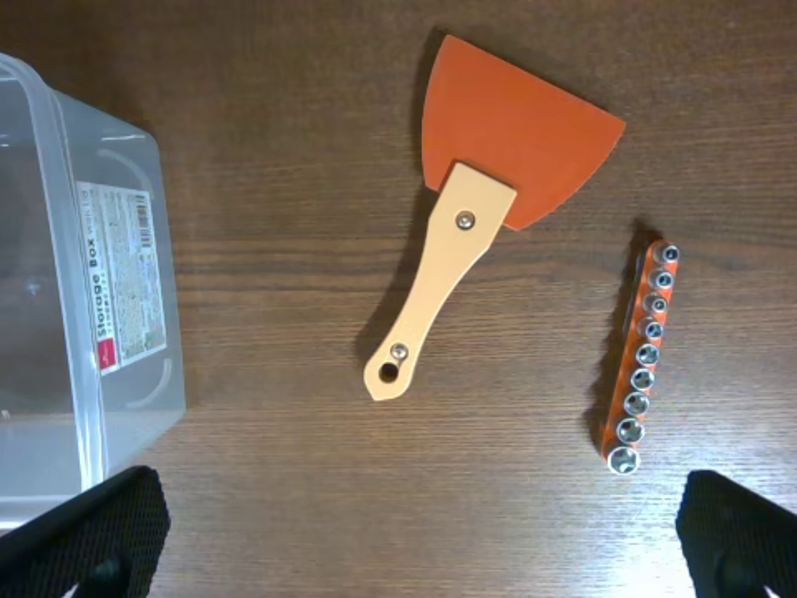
If the gripper slid straight sideways into the red scraper, which side of the red scraper, as the camera sees it, would take the hit, left or right?
Left
From the camera's view, which side of the gripper, left or right, is opposite the side the red scraper is on?
Left
